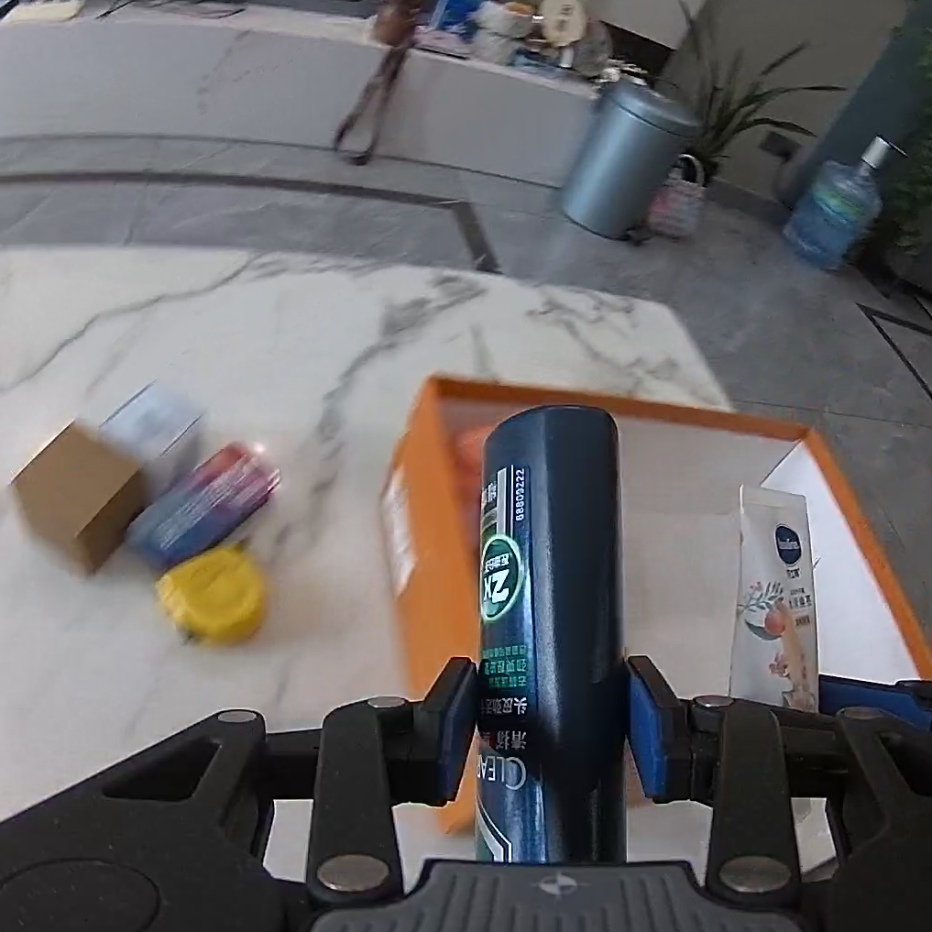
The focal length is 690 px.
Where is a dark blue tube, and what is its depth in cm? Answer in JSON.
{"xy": [551, 716], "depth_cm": 12.3}
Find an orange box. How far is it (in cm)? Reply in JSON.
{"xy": [678, 587], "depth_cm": 47.0}
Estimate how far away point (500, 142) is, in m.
1.590
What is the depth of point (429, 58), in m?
1.329
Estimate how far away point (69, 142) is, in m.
1.081
